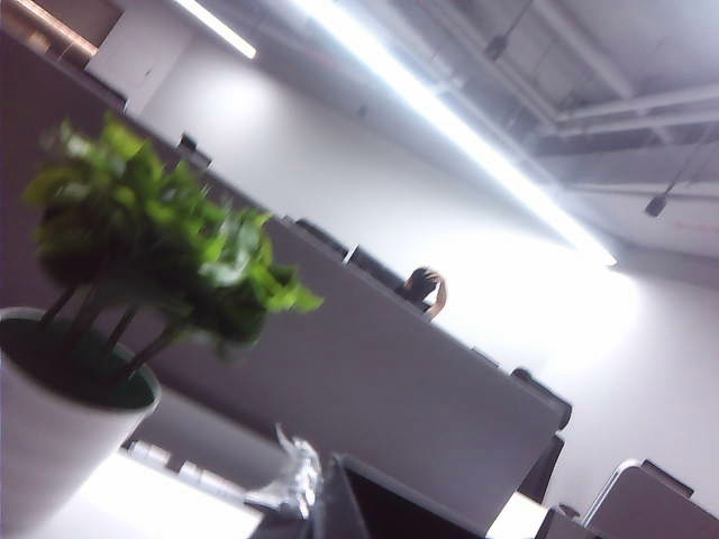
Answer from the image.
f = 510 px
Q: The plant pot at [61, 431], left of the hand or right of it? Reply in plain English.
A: With respect to the fingers, the plant pot at [61, 431] is located on the left.
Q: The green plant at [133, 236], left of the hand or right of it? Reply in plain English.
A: With respect to the fingers, the green plant at [133, 236] is located on the left.
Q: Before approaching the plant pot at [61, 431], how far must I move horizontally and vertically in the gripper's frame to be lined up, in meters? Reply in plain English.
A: Aligning the claw with the plant pot at [61, 431] in gripper coordinates takes 0.230 m left and 0.221 m down.
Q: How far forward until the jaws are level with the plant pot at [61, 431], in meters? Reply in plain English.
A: Ignoring sideways offset, the plant pot at [61, 431] is ahead of the fingertips along the gripper's axis by 0.219 m.
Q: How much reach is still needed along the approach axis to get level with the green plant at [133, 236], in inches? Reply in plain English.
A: The forward offset of the green plant at [133, 236] from the gripper's fingertips along the approach axis is 11.3 in.
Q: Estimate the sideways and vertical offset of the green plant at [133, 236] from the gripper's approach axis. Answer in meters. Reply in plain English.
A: To line the gripper up with the green plant at [133, 236] in its own frame, it should move 0.172 m left and 0.086 m down.
